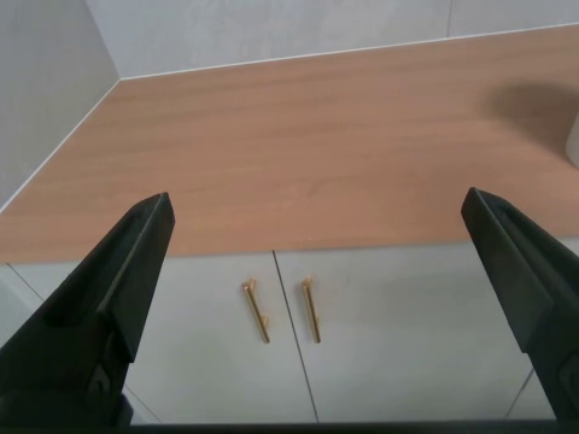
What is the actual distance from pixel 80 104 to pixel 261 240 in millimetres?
592

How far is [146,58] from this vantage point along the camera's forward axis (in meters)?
0.950

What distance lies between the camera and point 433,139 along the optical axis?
595 millimetres

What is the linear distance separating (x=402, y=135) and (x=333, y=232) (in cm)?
23.7

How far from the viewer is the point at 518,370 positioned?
0.723 meters

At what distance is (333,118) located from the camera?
0.685 m

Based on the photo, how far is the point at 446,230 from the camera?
1.481 ft

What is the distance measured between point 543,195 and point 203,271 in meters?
0.437

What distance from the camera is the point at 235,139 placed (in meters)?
0.675

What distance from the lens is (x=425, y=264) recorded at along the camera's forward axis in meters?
0.502

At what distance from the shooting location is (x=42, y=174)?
67.8 centimetres

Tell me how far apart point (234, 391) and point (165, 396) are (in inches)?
6.74

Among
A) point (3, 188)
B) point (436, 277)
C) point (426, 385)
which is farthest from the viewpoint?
point (426, 385)

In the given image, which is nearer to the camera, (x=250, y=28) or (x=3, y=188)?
(x=3, y=188)

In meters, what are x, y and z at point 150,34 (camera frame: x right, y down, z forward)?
(-0.322, -0.423, 0.912)

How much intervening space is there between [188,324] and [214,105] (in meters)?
0.426

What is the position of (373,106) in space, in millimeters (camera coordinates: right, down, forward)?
(149, -196, 700)

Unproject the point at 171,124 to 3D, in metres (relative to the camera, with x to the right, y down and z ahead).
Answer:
(-0.225, -0.176, 0.754)

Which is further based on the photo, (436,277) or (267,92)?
(267,92)

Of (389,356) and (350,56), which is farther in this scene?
(350,56)

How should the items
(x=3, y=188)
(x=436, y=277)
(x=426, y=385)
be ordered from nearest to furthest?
(x=436, y=277)
(x=3, y=188)
(x=426, y=385)

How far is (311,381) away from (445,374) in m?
0.262

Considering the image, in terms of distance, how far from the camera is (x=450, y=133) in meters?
0.603
